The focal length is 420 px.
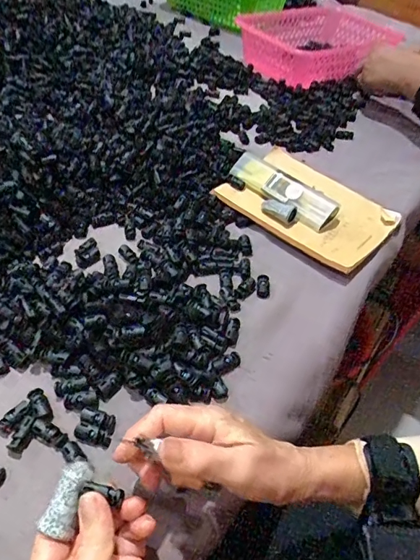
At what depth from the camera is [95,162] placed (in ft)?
1.798

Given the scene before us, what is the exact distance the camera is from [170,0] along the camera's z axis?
3.417 ft

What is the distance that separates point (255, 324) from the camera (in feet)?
1.419

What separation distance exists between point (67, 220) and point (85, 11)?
1.860 ft

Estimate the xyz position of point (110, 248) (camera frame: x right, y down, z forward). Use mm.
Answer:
(-114, -36, 486)

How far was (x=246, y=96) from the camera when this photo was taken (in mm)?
752

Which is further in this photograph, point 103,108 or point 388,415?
point 388,415

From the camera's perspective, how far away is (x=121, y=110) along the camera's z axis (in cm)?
63.7

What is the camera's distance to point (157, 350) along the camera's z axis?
0.366 metres

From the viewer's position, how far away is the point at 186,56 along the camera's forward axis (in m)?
0.816

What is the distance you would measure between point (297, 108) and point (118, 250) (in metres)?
0.416

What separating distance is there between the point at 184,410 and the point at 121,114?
49.7cm

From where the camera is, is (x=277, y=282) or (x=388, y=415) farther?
(x=388, y=415)

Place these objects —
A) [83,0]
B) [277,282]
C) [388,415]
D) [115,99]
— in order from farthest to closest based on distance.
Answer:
[388,415] → [83,0] → [115,99] → [277,282]

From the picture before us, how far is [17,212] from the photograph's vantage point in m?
0.465

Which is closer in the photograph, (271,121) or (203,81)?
(271,121)

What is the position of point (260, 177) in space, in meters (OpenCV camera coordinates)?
(0.068, -0.138, 0.572)

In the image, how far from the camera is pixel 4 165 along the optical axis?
1.598ft

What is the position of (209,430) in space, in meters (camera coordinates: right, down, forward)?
(0.000, 0.100, 0.276)

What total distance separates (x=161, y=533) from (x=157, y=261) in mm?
267

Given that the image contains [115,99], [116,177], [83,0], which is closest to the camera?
[116,177]

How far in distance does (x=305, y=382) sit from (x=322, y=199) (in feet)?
0.824

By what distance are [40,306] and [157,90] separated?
1.560ft
